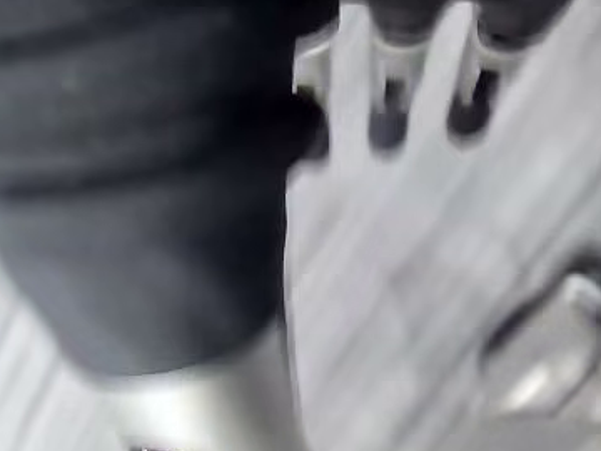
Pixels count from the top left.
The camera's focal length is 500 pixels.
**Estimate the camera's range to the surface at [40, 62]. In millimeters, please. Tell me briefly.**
Maybe 48 mm.

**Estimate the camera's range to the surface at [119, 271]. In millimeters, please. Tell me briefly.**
Maybe 62 mm.

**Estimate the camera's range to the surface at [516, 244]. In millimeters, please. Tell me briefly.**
Maybe 506 mm.

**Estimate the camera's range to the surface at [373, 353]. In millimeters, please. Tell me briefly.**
Maybe 577 mm.

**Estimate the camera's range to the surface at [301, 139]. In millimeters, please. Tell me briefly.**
Maybe 62 mm.

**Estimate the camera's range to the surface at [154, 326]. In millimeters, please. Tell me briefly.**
Maybe 67 mm.

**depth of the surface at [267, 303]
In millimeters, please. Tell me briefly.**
Estimated at 70 mm.

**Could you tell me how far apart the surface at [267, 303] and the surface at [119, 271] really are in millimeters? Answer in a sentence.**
That's roughly 19 mm.

